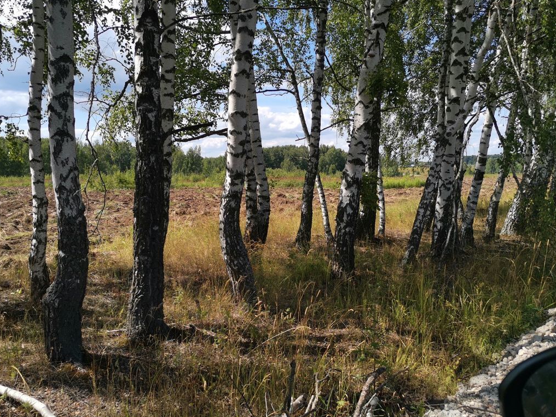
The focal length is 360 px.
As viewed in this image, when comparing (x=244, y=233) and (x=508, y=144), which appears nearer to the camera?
(x=508, y=144)

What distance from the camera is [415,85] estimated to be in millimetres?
9628

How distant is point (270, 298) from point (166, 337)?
6.21 ft

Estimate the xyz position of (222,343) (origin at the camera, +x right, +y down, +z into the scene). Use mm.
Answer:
(-638, 1541, 4181)

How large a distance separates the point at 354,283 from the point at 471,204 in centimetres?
459

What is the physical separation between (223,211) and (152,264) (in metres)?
1.38

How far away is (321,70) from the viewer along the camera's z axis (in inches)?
315

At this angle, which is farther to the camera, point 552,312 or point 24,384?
point 552,312

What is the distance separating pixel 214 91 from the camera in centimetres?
885

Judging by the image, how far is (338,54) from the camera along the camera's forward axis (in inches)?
392

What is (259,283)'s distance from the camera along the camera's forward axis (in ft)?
20.4

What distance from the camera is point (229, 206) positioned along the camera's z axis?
5.14m

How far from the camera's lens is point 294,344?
13.9 feet

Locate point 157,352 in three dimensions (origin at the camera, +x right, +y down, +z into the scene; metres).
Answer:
(-1.30, 1.55, 3.92)

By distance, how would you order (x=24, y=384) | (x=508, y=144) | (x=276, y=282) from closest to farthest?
1. (x=24, y=384)
2. (x=508, y=144)
3. (x=276, y=282)

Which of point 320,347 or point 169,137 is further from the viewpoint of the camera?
point 169,137

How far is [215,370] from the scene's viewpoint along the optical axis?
3698 millimetres

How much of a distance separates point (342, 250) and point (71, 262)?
4.12 m

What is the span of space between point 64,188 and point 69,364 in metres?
1.76

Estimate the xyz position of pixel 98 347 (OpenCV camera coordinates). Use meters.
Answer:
(-2.01, 1.56, 4.06)

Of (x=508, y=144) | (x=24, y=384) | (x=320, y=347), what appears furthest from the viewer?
(x=508, y=144)

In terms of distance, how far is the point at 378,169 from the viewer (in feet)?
33.2

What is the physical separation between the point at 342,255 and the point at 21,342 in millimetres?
4694
